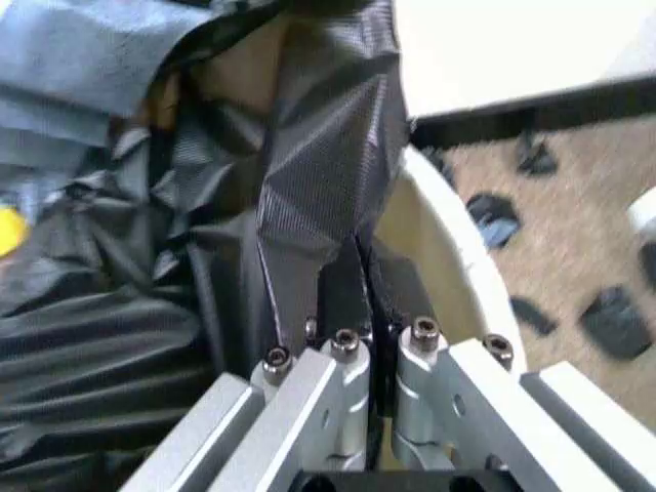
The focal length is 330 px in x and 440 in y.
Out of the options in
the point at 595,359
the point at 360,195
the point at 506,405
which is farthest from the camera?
the point at 595,359

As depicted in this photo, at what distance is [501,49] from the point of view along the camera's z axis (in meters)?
0.379

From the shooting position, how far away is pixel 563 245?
398 millimetres

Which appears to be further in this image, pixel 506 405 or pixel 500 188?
pixel 500 188

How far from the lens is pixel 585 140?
44.2cm

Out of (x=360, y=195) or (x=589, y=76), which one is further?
(x=589, y=76)

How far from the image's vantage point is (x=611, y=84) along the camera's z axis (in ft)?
1.324

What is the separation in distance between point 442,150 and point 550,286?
19.1cm

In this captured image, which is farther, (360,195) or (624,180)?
(624,180)

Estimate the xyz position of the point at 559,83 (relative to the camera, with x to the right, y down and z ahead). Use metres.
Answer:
(0.291, -0.151, 0.403)

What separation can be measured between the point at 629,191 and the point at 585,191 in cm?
4.9

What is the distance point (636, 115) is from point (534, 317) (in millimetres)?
266

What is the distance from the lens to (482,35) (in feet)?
1.211

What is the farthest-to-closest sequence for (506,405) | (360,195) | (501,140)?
(501,140), (360,195), (506,405)

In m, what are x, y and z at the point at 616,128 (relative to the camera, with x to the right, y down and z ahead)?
(0.396, -0.120, 0.441)

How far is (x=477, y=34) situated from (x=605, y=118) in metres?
0.221

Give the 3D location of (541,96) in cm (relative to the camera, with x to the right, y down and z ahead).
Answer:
(27.8, -14.3, 41.7)

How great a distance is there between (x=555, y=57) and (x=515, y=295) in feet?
0.699

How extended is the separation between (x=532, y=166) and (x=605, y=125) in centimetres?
11.1

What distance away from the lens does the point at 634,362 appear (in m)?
0.340

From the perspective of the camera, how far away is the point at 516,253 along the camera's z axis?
15.86 inches

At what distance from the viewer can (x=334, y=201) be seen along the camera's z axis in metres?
0.130

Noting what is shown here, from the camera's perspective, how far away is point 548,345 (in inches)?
14.04
